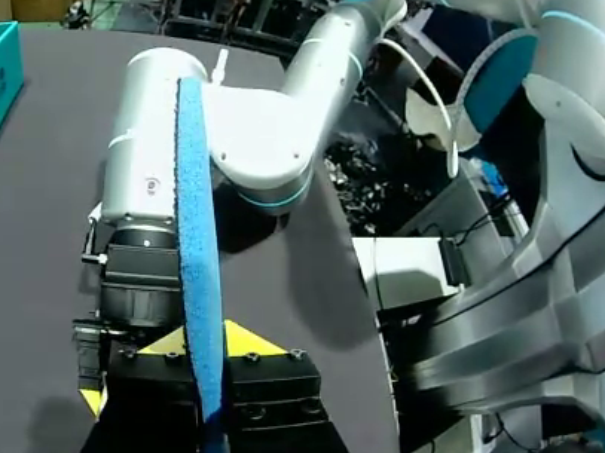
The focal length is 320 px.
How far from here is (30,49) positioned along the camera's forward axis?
0.42 metres

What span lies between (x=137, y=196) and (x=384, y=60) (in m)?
3.56

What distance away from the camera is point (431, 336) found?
747 mm

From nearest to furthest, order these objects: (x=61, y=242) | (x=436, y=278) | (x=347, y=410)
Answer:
(x=61, y=242), (x=347, y=410), (x=436, y=278)

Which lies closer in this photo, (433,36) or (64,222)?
(64,222)

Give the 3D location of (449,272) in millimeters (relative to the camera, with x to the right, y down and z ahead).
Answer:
(513, 159, 992)

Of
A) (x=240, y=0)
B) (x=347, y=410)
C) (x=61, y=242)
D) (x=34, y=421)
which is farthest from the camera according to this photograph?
(x=240, y=0)

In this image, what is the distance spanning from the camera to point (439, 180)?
2051mm

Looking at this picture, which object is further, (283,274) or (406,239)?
(406,239)

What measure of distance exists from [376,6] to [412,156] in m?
2.16

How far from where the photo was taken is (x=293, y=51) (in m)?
2.31

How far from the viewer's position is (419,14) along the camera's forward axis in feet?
15.21

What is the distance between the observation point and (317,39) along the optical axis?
38.1 cm

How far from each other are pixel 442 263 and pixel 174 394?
3.573 ft

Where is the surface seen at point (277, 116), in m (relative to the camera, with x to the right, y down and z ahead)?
(-0.021, -0.103, 0.283)

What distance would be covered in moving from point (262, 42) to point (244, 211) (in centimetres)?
221.0

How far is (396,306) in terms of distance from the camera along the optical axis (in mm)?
816

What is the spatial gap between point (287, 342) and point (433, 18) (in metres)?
6.02

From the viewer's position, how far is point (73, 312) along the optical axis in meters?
0.28

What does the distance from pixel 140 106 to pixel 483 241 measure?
1086mm

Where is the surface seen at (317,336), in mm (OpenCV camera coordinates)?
(25, 151, 418)

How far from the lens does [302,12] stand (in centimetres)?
203.0

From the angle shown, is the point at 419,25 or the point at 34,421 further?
the point at 419,25
